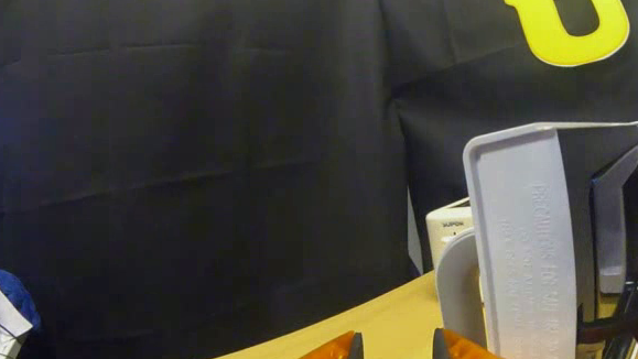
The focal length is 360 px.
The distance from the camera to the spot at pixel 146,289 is 30 in.
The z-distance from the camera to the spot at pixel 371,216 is 41 in.
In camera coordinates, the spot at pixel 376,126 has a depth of 42 in.
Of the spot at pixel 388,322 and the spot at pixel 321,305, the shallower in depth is the spot at pixel 388,322.
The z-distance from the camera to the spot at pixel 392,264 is 41 in.
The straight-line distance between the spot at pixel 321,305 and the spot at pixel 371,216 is 13 in.
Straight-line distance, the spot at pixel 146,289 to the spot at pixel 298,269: 16 in.
